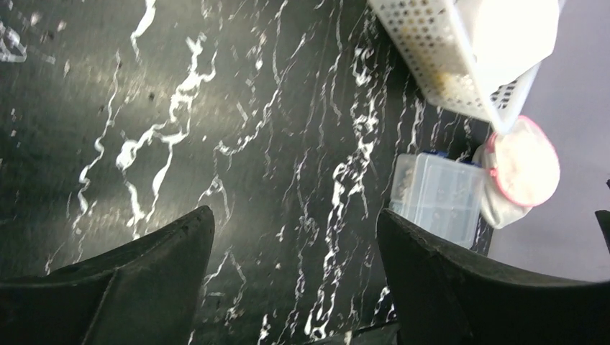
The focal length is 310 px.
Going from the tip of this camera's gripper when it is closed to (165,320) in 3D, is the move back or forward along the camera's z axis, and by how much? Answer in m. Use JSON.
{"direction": "back", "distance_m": 0.055}

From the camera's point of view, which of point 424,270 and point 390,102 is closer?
point 424,270

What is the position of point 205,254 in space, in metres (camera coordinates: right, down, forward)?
(-0.041, 0.035, 0.135)

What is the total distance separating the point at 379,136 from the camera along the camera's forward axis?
392 mm

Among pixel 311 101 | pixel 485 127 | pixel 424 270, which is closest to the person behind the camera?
pixel 424 270

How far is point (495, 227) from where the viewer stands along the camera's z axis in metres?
0.553

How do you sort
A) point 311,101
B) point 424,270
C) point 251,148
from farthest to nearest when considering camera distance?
point 311,101
point 251,148
point 424,270

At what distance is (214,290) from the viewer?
0.917 feet

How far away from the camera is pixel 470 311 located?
0.068 meters

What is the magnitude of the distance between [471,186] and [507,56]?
203 millimetres

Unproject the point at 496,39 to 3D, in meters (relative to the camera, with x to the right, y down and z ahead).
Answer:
(0.212, -0.146, 0.329)

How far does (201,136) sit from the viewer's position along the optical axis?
25.1 cm

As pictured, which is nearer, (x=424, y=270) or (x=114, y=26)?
(x=424, y=270)

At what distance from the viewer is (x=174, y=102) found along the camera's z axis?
23.4cm

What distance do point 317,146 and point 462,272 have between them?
0.263 meters

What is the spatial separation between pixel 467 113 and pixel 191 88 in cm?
33.4

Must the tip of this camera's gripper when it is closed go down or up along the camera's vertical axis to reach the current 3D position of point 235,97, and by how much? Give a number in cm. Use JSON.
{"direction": "up", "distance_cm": 8.4}

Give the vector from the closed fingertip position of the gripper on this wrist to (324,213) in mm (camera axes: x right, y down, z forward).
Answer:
(31, 25, 202)

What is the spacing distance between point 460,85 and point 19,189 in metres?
0.403

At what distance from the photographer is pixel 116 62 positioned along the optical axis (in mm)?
206

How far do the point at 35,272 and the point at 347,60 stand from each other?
322 mm

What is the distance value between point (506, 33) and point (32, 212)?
45.2 cm

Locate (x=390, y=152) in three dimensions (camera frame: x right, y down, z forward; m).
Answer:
(0.120, -0.030, 0.410)

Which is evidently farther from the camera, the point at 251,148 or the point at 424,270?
the point at 251,148

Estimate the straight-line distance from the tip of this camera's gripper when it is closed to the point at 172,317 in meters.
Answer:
0.069

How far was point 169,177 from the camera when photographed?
0.240m

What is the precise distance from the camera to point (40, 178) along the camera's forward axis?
191 millimetres
